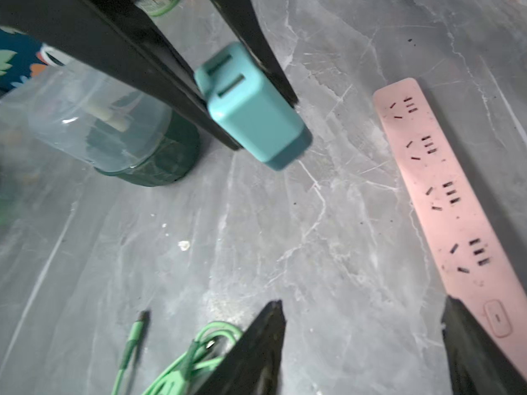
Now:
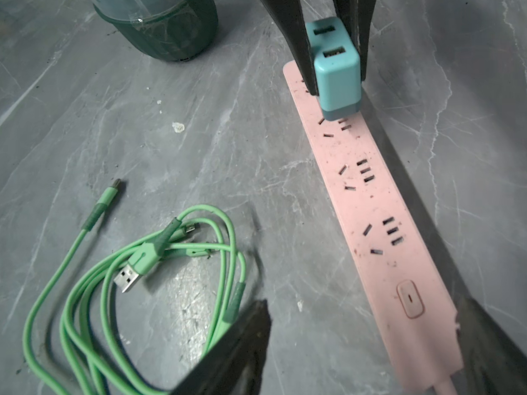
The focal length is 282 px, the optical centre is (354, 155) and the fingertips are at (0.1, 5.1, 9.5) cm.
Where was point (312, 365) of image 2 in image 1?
out of view
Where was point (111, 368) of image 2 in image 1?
out of view
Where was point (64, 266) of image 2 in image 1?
out of view
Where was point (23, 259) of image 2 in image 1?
out of view
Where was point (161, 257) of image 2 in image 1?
[189, 380]
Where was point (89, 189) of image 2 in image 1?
[120, 326]
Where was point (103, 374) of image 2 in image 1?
out of view
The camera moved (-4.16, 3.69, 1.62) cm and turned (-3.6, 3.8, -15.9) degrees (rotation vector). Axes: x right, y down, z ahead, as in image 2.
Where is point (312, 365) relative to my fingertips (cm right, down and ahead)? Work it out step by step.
Same point in image 1: out of view, so can't triangulate
Depth by eye ≈ 17.1 cm
Right of the camera ≈ -2.6 cm
Down from the camera ≈ 12.0 cm
From the fingertips = (right, down, depth) − fingertips = (-2.6, 12.0, 17.1) − (0.1, 5.1, 9.5) = (-2.7, 6.9, 7.6) cm
Would closing now pinch that exact spot? no
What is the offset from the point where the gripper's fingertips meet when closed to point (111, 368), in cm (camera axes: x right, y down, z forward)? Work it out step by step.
Same point in image 1: out of view, so can't triangulate
Depth by eye ≈ 17.4 cm
Right of the camera ≈ -15.1 cm
Down from the camera ≈ 12.3 cm
From the fingertips = (right, down, depth) − fingertips = (-15.1, 12.3, 17.4) − (0.1, 5.1, 9.5) = (-15.2, 7.2, 7.9) cm
Would closing now pinch that exact spot? no
